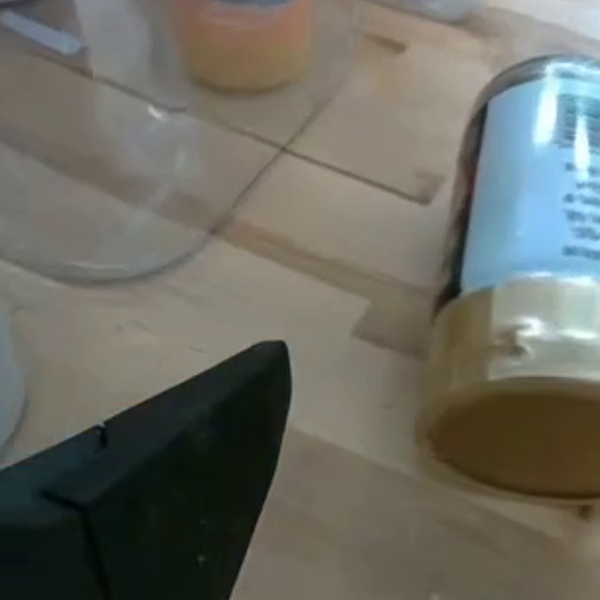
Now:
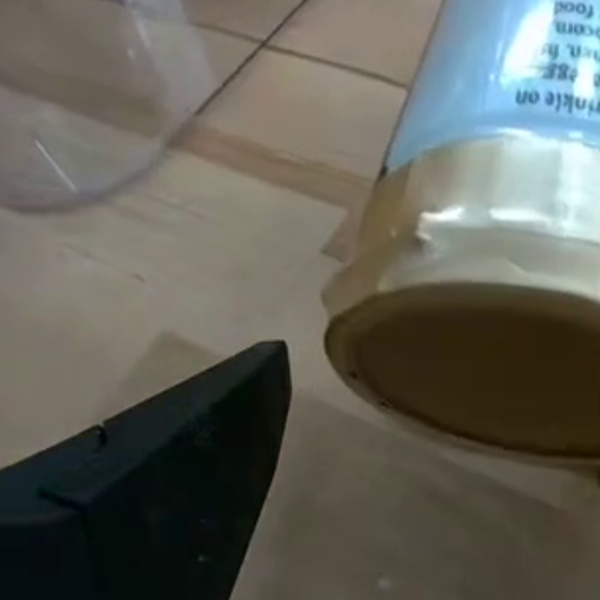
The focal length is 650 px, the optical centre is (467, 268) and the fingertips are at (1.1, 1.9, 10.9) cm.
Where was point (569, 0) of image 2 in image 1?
[585, 179]
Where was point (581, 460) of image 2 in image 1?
[575, 501]
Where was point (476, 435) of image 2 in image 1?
[502, 484]
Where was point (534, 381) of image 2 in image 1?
[564, 440]
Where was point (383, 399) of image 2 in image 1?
[445, 458]
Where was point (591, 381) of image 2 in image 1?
out of view
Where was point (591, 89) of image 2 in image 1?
out of view
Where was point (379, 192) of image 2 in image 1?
[461, 308]
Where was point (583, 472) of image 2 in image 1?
[571, 510]
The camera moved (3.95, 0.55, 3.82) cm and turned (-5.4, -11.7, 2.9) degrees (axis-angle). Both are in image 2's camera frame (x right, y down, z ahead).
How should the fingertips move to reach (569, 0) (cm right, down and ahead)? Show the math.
Same point in image 1: (585, 179)
Lens distortion: small
Corrected for the turn = (585, 179) rotated by (5.4, 11.7, -2.9) degrees = (726, 98)
Shift in x = 726 - 569 = 157 px
Pixels from centre = 726 - 467 = 259 px
Depth = (focal length * move right - pixels from centre * move ahead) / shift = (650 * 3.95 - 259 * 3.82) / 157 = (2567.5 - 989.38) / 157 = 1578.12 / 157 = 10.1 cm
Right of the camera = (x - centre x) * depth / focal length = (569 - 467) * 10.1 / 650 = 1.6 cm
Down from the camera = (y - centre y) * depth / focal length = (0 - 268) * 10.1 / 650 = -4.2 cm
Offset = (right, down, depth) - fingertips = (1.6, -4.2, 10.1) - (1.1, 1.9, 10.9) = (0.5, -6.1, -0.8) cm
Between the fingers? no
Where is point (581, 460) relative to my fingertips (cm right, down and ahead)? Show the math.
Same point in image 1: (575, 501)
Lens distortion: small
Corrected for the turn = (575, 501) rotated by (5.4, 11.7, -2.9) degrees = (724, 436)
Shift in x = 724 - 581 = 143 px
Pixels from centre = 724 - 467 = 257 px
Depth = (focal length * move right - pixels from centre * move ahead) / shift = (650 * 3.95 - 257 * 3.82) / 143 = (2567.5 - 981.74) / 143 = 1585.76 / 143 = 11.1 cm
Right of the camera = (x - centre x) * depth / focal length = (581 - 467) * 11.1 / 650 = 1.9 cm
Down from the camera = (y - centre y) * depth / focal length = (460 - 268) * 11.1 / 650 = 3.3 cm
Offset = (right, down, depth) - fingertips = (1.9, 3.3, 11.1) - (1.1, 1.9, 10.9) = (0.8, 1.4, 0.2) cm
Between the fingers? maybe
